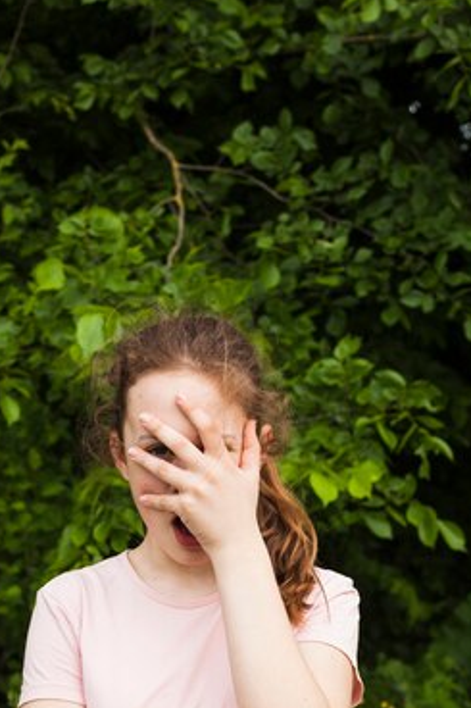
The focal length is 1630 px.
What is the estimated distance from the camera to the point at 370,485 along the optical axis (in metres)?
3.95

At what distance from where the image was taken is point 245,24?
4.98 meters

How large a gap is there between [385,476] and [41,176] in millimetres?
1860

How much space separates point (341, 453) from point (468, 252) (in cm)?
142

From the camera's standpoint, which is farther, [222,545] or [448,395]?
[448,395]

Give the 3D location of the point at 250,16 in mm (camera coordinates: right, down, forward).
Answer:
(47, -1038, 5020)

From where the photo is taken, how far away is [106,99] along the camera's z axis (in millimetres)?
5027

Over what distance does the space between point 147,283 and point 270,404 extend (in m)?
1.80

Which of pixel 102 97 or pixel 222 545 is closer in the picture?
pixel 222 545

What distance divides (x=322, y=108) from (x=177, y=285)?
1.68 metres

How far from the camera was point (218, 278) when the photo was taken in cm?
428

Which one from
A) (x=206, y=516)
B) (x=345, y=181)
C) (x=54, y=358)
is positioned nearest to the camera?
(x=206, y=516)

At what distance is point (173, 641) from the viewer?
1.98 m

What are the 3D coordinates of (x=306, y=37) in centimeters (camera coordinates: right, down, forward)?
(22, -98, 505)

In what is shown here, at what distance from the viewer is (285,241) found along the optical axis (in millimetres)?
4669

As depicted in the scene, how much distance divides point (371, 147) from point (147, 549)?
3315 millimetres

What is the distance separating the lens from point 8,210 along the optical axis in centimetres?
465

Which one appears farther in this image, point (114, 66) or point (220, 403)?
point (114, 66)

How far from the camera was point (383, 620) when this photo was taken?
223 inches

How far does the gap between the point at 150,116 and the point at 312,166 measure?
555 mm

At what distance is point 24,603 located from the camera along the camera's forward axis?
4.76 metres

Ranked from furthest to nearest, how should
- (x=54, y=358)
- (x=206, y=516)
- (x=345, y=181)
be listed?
(x=345, y=181), (x=54, y=358), (x=206, y=516)

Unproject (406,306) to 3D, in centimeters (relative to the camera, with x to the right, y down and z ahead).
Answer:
(54, -15, 516)
